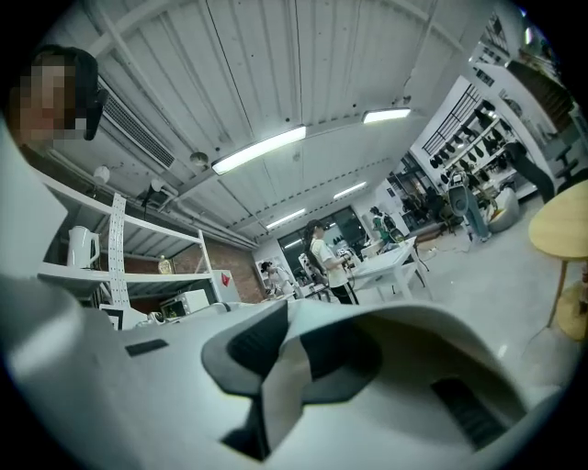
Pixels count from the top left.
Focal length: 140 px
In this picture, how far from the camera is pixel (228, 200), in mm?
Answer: 2663 millimetres.
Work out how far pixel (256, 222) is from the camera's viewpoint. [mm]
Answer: 3814 millimetres.
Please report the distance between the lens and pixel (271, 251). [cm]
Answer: 444.2 centimetres.
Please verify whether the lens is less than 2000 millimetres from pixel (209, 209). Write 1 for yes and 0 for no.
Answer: 0
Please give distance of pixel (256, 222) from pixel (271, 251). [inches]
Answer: 44.5 inches.
